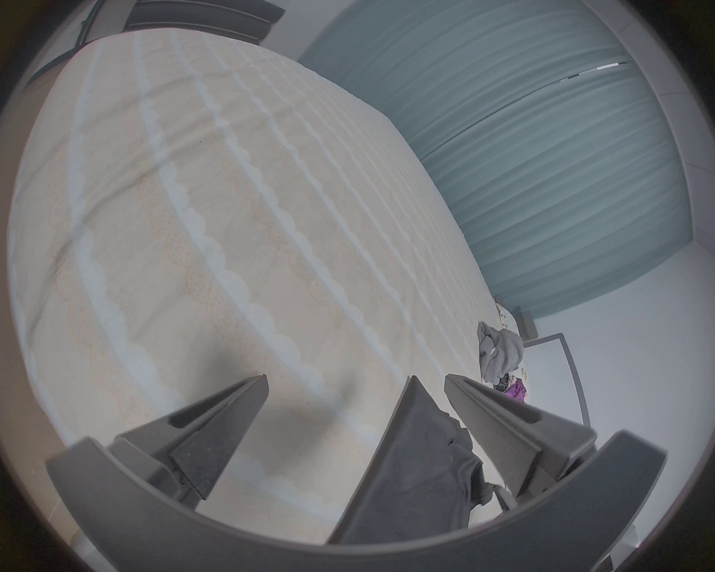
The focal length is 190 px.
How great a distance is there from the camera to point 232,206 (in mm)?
135

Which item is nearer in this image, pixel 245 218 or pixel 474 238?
pixel 245 218

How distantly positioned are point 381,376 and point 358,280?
0.106 meters

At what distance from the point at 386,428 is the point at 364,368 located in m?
0.068

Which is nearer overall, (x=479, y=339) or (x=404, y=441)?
(x=404, y=441)

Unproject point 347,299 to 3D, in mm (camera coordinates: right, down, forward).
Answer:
(-8, 14, 192)

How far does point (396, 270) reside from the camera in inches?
11.13

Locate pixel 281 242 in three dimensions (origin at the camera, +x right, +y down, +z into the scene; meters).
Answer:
(-0.065, -0.038, 0.159)

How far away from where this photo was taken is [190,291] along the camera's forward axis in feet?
0.320

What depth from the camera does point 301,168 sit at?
21.0cm

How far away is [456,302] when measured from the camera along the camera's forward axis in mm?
457

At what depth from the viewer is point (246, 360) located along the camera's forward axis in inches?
4.30

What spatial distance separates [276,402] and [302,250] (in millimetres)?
127

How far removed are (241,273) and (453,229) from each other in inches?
36.99

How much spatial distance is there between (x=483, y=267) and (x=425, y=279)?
4.722ft

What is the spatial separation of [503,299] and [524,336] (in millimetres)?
381

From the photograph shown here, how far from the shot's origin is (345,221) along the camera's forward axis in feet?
0.773

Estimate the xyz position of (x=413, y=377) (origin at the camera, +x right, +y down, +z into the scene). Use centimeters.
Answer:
(6.8, 10.9, 21.4)

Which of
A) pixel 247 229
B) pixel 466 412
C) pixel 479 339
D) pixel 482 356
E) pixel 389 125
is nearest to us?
pixel 466 412

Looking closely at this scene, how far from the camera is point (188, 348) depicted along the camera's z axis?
8.7cm

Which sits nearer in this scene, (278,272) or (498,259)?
(278,272)

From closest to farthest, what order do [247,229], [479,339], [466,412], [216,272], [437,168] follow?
[466,412]
[216,272]
[247,229]
[479,339]
[437,168]

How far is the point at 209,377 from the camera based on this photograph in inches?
3.53
